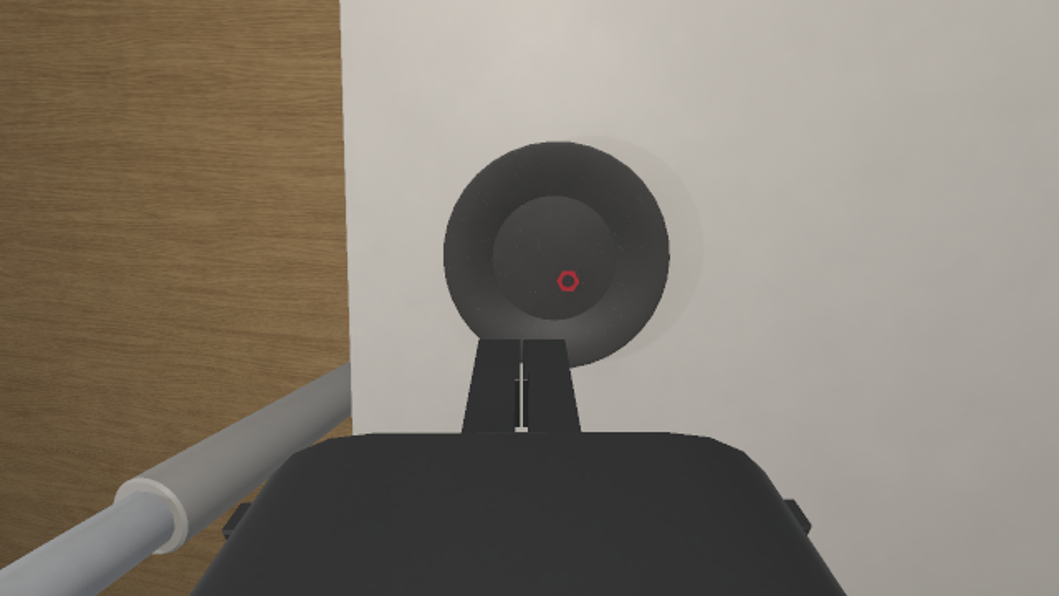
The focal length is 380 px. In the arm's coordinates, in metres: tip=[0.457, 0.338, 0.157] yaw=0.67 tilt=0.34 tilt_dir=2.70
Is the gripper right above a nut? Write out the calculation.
Nut: at (565, 287)
Where the gripper would land: (559, 283)
Gap right in the picture ≈ 0.005 m
Gap up in the picture ≈ -0.003 m
Picture right, in the arm's axes = (cos(yaw), sin(yaw)) = (cos(0.67), sin(0.67)) = (0.784, 0.621)
Picture up, in the arm's axes = (-sin(yaw), cos(yaw)) = (-0.621, 0.784)
Move = gap right × picture right + gap up × picture up = 0.005 × (0.784, 0.621) + (-0.003) × (-0.621, 0.784) = (0.006, 0.001) m
New position = tip + move = (0.457, 0.338) + (0.006, 0.001) = (0.463, 0.339) m
Length of the move = √(0.006² + 0.001²) = 0.006 m
Lined up (within 0.02 m)? 0.006 < 0.02, so yes
